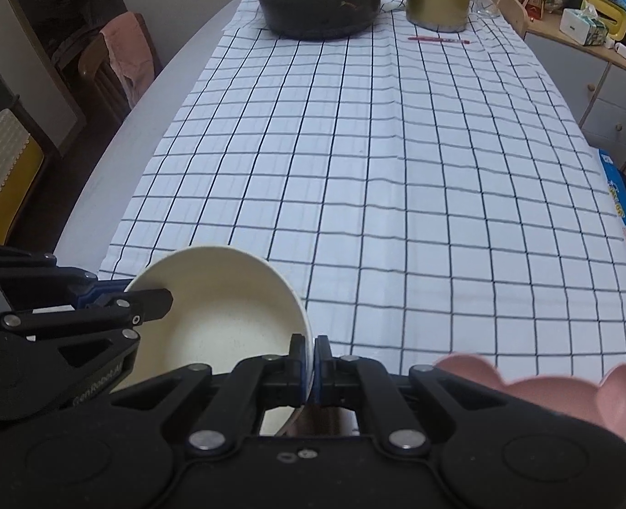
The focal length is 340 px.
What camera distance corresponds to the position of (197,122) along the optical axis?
475 millimetres

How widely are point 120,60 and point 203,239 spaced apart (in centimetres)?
98.0

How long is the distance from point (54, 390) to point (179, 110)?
1.730 feet

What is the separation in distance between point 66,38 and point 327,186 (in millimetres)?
3532

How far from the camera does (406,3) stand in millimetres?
581

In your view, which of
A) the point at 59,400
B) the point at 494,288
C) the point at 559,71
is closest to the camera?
the point at 59,400

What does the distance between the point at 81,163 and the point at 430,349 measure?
6.664 feet

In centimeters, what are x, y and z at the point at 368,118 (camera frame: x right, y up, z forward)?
(7.7, 19.0, 44.1)

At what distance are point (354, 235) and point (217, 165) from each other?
0.679 feet

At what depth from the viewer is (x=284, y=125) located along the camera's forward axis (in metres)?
0.45

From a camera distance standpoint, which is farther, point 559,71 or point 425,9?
point 559,71

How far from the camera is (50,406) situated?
0.230 feet

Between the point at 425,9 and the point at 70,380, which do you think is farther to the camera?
the point at 425,9

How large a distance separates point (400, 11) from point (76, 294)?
83.1cm

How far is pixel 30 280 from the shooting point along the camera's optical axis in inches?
4.76

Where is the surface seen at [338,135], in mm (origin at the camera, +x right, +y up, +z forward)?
(34, 156, 428)

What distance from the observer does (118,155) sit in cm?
46.6

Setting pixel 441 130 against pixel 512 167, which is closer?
pixel 512 167

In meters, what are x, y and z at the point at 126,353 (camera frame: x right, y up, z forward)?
(-0.076, -0.040, 0.119)

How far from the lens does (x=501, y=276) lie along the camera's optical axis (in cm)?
31.3

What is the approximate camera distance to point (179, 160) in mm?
438

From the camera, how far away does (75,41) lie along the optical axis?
215.7 centimetres

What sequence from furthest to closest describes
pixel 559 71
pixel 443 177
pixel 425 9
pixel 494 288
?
pixel 559 71, pixel 425 9, pixel 443 177, pixel 494 288
